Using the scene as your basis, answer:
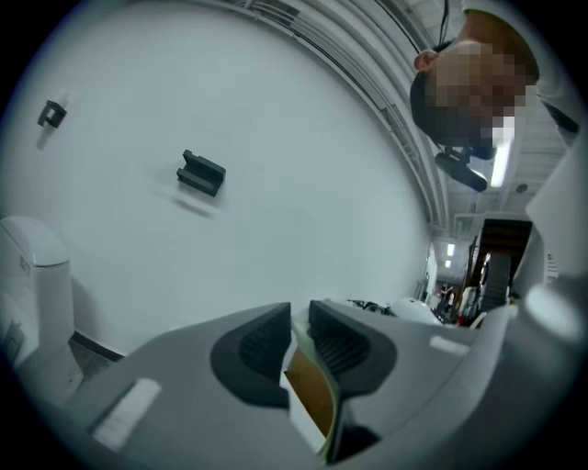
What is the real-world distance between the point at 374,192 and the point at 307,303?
1091 millimetres

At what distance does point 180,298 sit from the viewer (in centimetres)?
45.9

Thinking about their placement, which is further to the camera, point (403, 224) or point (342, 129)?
point (403, 224)

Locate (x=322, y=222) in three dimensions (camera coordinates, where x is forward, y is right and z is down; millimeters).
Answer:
(831, 158, -72)

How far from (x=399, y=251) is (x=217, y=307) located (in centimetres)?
192.7

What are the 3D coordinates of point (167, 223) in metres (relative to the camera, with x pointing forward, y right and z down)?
(0.436, -0.519, -0.044)

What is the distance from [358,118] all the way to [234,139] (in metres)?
1.220

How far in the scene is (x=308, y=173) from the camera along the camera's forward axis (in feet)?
2.510

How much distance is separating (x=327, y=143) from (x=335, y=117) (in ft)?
1.069

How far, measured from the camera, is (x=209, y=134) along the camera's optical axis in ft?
1.589

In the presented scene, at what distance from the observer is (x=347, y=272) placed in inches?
38.43

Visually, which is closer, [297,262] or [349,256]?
[297,262]

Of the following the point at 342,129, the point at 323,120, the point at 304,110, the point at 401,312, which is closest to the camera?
the point at 401,312

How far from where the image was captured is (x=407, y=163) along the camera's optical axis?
5.593ft

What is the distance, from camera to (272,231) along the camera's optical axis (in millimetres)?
670

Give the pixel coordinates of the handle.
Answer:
(312, 396)

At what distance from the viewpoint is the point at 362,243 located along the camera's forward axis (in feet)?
3.467

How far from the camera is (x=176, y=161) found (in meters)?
0.432
